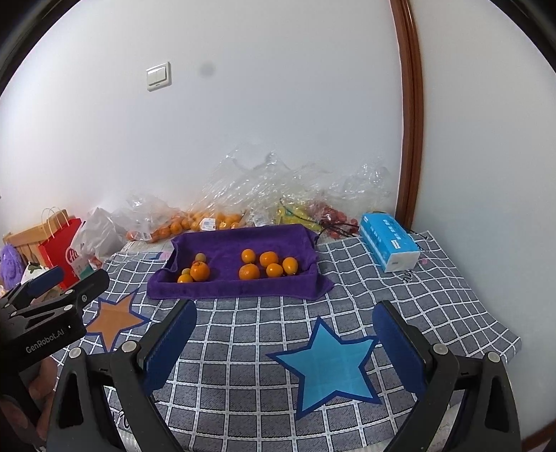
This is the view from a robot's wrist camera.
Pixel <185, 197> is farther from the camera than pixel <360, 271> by 263 mm.
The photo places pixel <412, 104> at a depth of 526 mm.
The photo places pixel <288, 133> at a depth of 618 mm.
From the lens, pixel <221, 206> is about 648 mm away.
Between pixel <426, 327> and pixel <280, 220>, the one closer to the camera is pixel <426, 327>.
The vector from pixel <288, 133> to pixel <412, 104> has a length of 417 mm.
